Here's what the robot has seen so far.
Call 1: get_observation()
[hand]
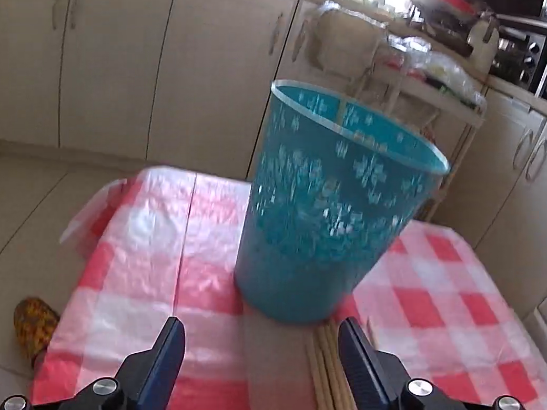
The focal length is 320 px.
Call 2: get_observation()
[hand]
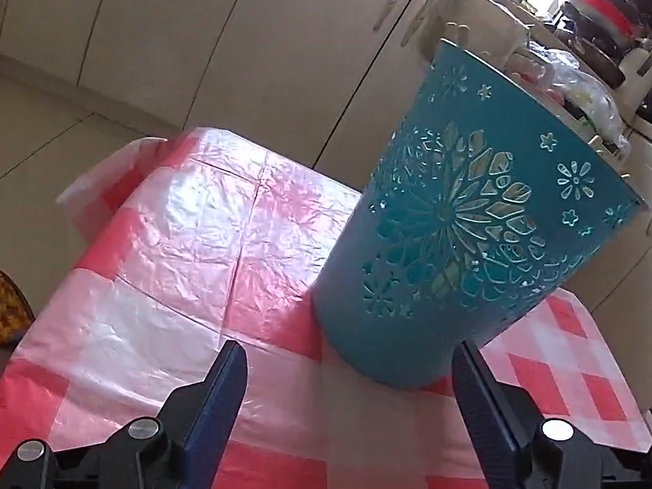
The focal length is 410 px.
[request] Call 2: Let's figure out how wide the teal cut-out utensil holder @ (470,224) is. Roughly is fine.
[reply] ~101 millimetres
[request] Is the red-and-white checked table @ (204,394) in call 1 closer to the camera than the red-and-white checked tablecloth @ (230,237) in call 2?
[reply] Yep
